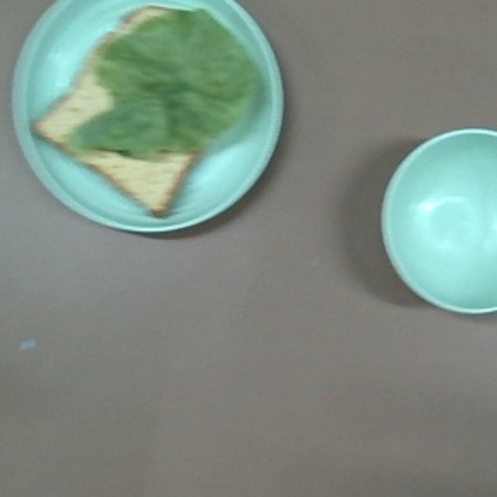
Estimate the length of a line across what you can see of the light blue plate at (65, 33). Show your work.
Real size ≈ 20.5 cm
Opposite edges: (12, 100), (281, 100)
Size in pixels = 281 − 12 = 269 px
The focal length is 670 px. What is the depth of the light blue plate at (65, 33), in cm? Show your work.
Distance = focal length × real size ÷ size in pixels = 670 × 20.5 ÷ 269 = 51.1 cm
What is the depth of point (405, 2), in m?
0.536
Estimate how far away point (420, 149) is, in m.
0.486
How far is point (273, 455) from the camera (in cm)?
53.7
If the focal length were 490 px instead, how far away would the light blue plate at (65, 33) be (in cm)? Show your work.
Distance = focal length × real size ÷ size in pixels = 490 × 20.5 ÷ 269 = 37.3 cm
